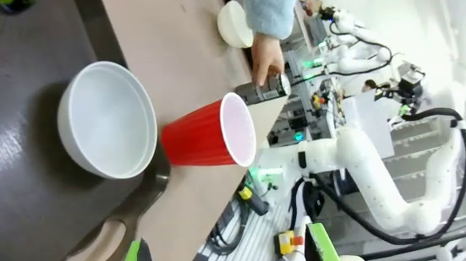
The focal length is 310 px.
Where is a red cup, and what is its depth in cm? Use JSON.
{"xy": [207, 133], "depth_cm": 36.5}
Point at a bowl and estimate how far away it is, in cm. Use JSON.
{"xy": [108, 120], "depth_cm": 30.7}
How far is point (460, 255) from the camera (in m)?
0.942
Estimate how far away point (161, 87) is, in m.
0.438
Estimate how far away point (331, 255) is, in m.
0.106
